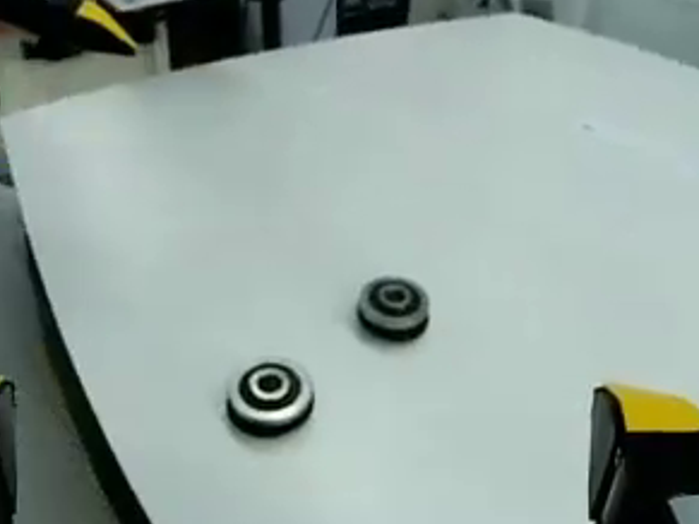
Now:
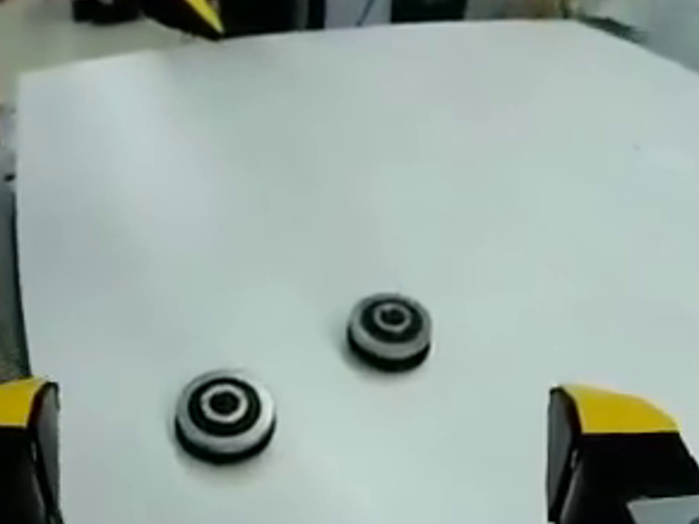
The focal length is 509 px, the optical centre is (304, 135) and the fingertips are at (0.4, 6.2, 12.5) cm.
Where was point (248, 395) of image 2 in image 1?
[289, 376]
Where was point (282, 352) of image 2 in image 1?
[302, 334]
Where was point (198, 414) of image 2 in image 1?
[248, 394]
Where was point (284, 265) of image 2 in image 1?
[290, 263]
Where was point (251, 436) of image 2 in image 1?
[293, 410]
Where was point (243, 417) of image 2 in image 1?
[286, 394]
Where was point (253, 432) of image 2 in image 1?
[295, 406]
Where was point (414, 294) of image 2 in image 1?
[411, 275]
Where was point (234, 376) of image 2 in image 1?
[274, 361]
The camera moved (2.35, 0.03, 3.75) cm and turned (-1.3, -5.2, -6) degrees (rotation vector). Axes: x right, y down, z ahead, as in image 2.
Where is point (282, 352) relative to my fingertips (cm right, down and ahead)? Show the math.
Same point in image 1: (302, 334)
Lens distortion: large, but it has little effect on this depth
With the camera's turn undone = (302, 334) rotated by (1.3, 5.2, 6) degrees = (328, 322)
Disparity in x = 328 - 282 = 46 px
Pixels from centre = 328 - 304 = 24 px
Depth = (focal length * move right - pixels from centre * move ahead) / disparity = (509 * 2.35 - 24 * 3.75) / 46 = (1196.15 - 90) / 46 = 1106.15 / 46 = 24.0 cm
Right of the camera: about -1.1 cm
Down from the camera: about 11.0 cm
Offset = (right, down, depth) - fingertips = (-1.1, 11.0, 24.0) - (0.4, 6.2, 12.5) = (-1.5, 4.8, 11.5) cm
Would closing now pinch that exact spot? no
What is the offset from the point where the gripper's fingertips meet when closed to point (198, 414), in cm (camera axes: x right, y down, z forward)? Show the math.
Same point in image 1: (248, 394)
Lens distortion: large, but it has little effect on this depth
With the camera's turn undone = (248, 394) rotated by (1.3, 5.2, 6) degrees = (269, 373)
Disparity in x = 269 - 198 = 71 px
Pixels from centre = 269 - 304 = -35 px
Depth = (focal length * move right - pixels from centre * move ahead) / disparity = (509 * 2.35 - (-35) * 3.75) / 71 = (1196.15 - (-131.25)) / 71 = 1327.4 / 71 = 18.7 cm
Right of the camera: about -4.5 cm
Down from the camera: about 11.7 cm
Offset = (right, down, depth) - fingertips = (-4.5, 11.7, 18.7) - (0.4, 6.2, 12.5) = (-4.9, 5.5, 6.2) cm
Would closing now pinch that exact spot? no
